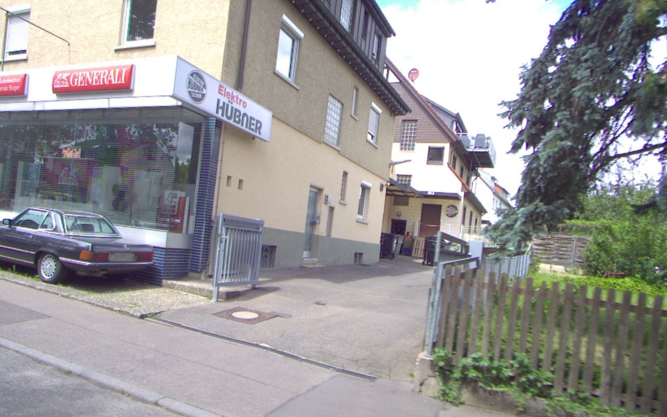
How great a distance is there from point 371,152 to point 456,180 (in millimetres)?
13063

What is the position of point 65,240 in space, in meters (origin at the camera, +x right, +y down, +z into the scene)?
(-4.71, 0.54, 7.89)

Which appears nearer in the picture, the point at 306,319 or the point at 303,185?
the point at 306,319

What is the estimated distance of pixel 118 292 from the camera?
809 centimetres

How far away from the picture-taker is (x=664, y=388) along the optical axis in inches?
179

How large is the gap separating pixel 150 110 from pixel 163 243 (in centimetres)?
288

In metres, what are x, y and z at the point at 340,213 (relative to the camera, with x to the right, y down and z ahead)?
(0.23, 0.20, 16.65)

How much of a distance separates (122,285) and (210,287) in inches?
68.4

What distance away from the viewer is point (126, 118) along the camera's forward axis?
10752mm

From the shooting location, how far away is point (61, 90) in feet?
31.1

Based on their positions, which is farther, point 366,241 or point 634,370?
point 366,241

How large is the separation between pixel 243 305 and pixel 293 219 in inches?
218

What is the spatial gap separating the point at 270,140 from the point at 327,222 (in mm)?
4589

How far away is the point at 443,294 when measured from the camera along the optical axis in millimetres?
5104

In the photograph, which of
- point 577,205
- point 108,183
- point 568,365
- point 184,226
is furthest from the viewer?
point 108,183

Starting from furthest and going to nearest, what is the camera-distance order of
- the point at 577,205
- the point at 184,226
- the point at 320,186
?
the point at 320,186 → the point at 184,226 → the point at 577,205

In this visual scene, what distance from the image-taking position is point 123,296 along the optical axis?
779 centimetres

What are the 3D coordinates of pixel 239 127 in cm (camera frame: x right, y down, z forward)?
(-206, -170, 1023)

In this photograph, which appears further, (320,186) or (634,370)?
(320,186)

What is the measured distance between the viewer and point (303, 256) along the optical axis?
46.3ft

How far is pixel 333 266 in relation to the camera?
1633cm

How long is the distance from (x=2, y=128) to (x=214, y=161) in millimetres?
9815

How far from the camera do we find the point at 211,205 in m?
10.0
